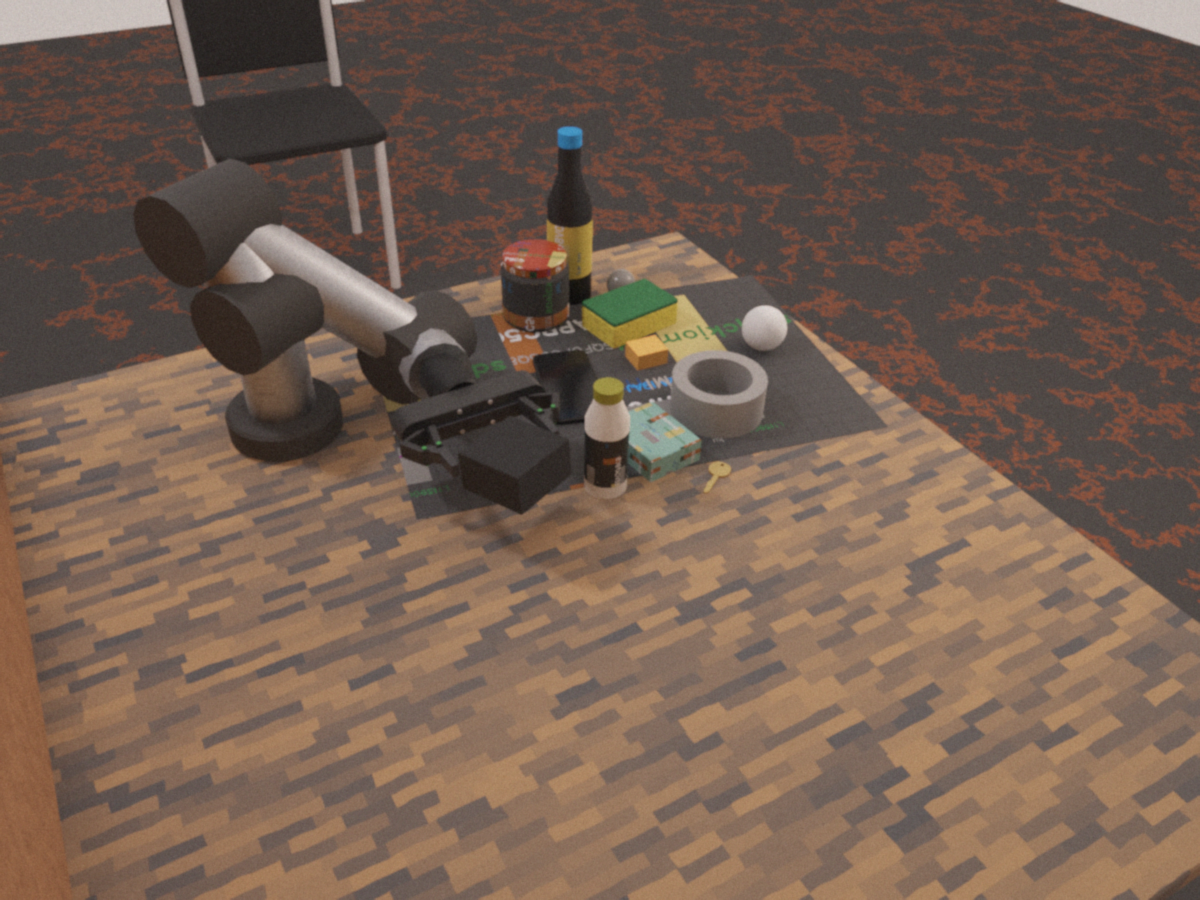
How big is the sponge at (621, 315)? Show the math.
Physical size ≈ 12.1 cm
Endpoints: (587, 329), (673, 296)
Apparent size = √((673 − 587)² + (329 − 296)²) = 92 px
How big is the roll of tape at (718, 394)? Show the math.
Physical size ≈ 10.4 cm
Endpoints: (671, 389), (764, 399)
Apparent size = √((764 − 671)² + (399 − 389)²) = 94 px
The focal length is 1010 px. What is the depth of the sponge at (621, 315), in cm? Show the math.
Depth = focal length × physical size ÷ apparent size = 1010 × 12.1 ÷ 92 = 132.8 cm
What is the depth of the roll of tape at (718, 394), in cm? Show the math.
Depth = focal length × physical size ÷ apparent size = 1010 × 10.4 ÷ 94 = 111.7 cm
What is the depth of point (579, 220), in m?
1.299
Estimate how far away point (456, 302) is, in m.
1.163
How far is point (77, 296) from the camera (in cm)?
282.6
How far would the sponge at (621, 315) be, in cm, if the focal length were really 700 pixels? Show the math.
Depth = focal length × physical size ÷ apparent size = 700 × 12.1 ÷ 92 = 92.1 cm
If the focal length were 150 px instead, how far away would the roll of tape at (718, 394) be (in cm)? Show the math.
Depth = focal length × physical size ÷ apparent size = 150 × 10.4 ÷ 94 = 16.6 cm
